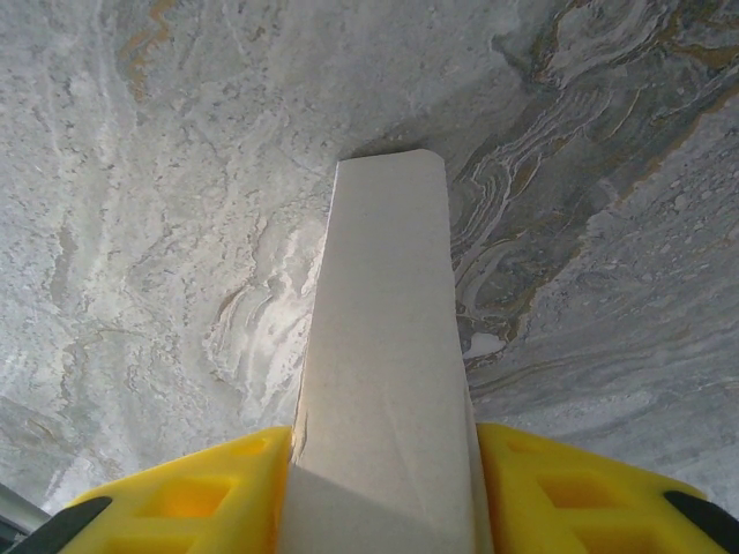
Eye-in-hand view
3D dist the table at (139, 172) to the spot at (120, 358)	111mm.
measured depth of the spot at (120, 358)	204mm.
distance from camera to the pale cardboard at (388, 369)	85mm.
